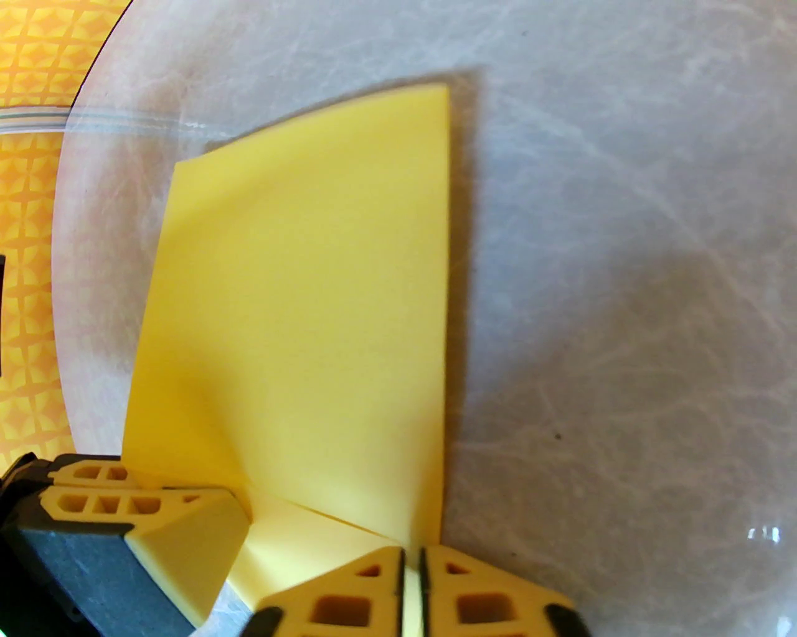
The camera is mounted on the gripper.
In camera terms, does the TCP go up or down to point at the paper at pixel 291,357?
up
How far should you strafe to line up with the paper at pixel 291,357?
left by 29 millimeters
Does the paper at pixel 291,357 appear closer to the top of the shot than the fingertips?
yes
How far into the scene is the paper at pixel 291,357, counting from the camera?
99 millimeters
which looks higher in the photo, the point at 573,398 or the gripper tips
the point at 573,398
